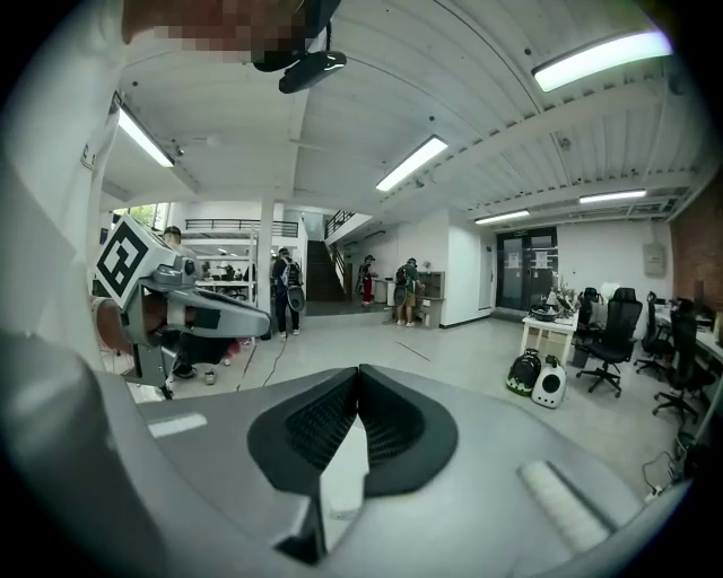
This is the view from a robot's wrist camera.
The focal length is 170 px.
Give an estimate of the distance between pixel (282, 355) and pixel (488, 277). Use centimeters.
Looks like 506 cm.
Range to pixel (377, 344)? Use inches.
The depth is 106 in.
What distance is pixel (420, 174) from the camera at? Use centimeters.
Roughly 233 cm from the viewpoint.
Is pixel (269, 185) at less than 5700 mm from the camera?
Yes.
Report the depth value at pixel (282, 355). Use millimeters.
It's about 2185 mm away.
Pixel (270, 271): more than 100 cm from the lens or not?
Yes.
